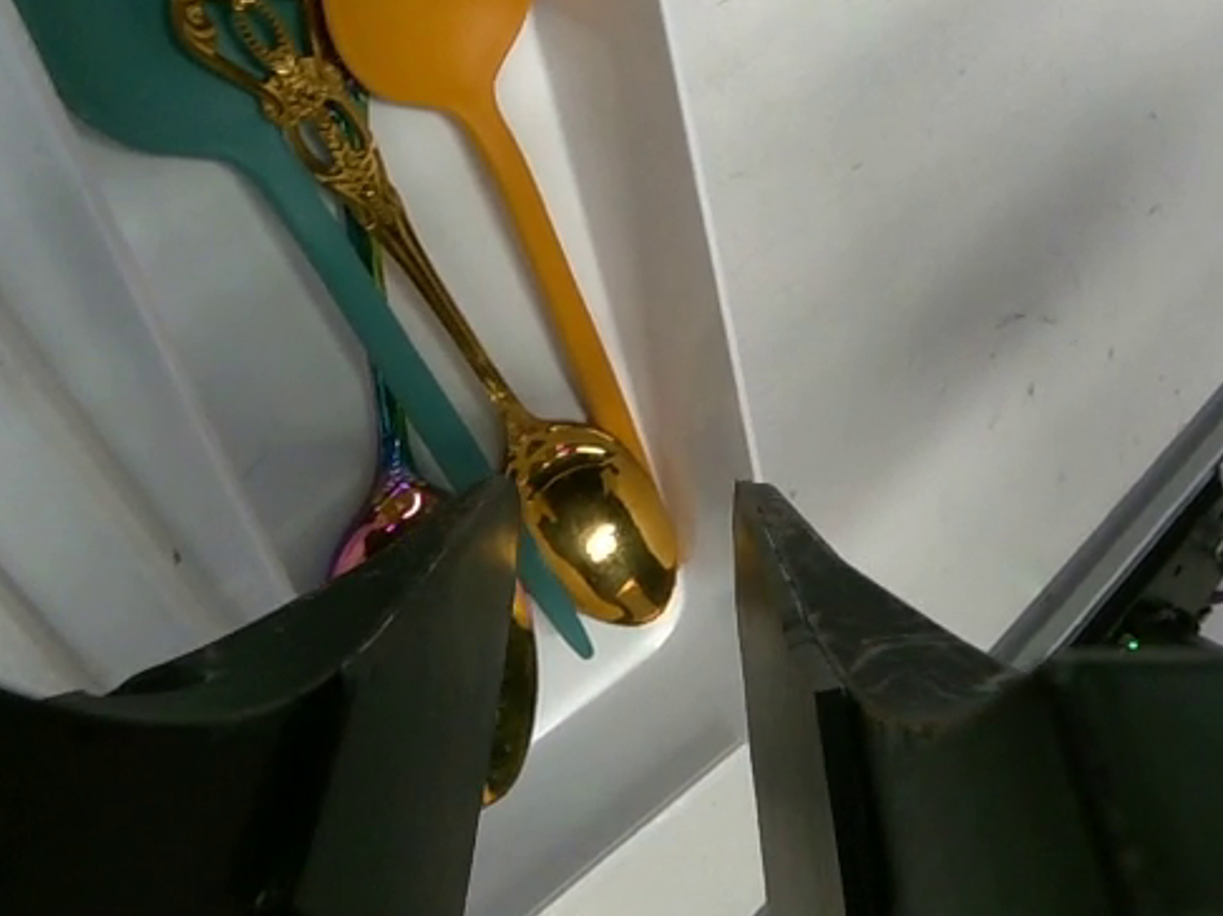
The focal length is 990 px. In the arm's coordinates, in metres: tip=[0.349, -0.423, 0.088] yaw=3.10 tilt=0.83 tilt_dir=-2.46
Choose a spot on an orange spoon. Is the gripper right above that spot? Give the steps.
Orange spoon: at (514, 207)
Where the gripper would land: (447, 397)
Error right in the picture ≈ 0.017 m
Error up in the picture ≈ 0.035 m
Picture right, in the arm's axes = (cos(yaw), sin(yaw)) = (cos(3.10), sin(3.10)) = (-0.999, 0.042)
Picture up, in the arm's axes = (-sin(yaw), cos(yaw)) = (-0.042, -0.999)
Move = error right · picture right + error up · picture up = 0.017 · (-0.999, 0.042) + 0.035 · (-0.042, -0.999) = (-0.018, -0.034) m
Target = tip + move = (0.349, -0.423) + (-0.018, -0.034) = (0.331, -0.457) m
Distance to move = √((-0.018)² + (-0.034)²) = 0.038 m
Lined up (within 0.02 m)? 0.038 ≥ 0.02, so no
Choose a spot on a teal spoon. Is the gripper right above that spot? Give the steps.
Teal spoon: at (127, 6)
Where the gripper would land: (447, 397)
Error right in the picture ≈ -0.045 m
Error up in the picture ≈ 0.070 m
Picture right, in the arm's axes = (cos(yaw), sin(yaw)) = (cos(3.10), sin(3.10)) = (-0.999, 0.042)
Picture up, in the arm's axes = (-sin(yaw), cos(yaw)) = (-0.042, -0.999)
Move = error right · picture right + error up · picture up = -0.045 · (-0.999, 0.042) + 0.070 · (-0.042, -0.999) = (0.042, -0.072) m
Target = tip + move = (0.349, -0.423) + (0.042, -0.072) = (0.391, -0.495) m
Distance to move = √(0.042² + (-0.072)²) = 0.083 m
Lined up (within 0.02 m)? 0.083 ≥ 0.02, so no
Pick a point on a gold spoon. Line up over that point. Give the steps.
Gold spoon: at (413, 270)
Where the gripper would land: (447, 397)
Error right in the picture ≈ -0.004 m
Error up in the picture ≈ 0.025 m
Picture right, in the arm's axes = (cos(yaw), sin(yaw)) = (cos(3.10), sin(3.10)) = (-0.999, 0.042)
Picture up, in the arm's axes = (-sin(yaw), cos(yaw)) = (-0.042, -0.999)
Move = error right · picture right + error up · picture up = -0.004 · (-0.999, 0.042) + 0.025 · (-0.042, -0.999) = (0.003, -0.025) m
Target = tip + move = (0.349, -0.423) + (0.003, -0.025) = (0.352, -0.448) m
Distance to move = √(0.003² + (-0.025)²) = 0.025 m
Lined up before moving (within 0.02 m)? 0.025 ≥ 0.02, so no
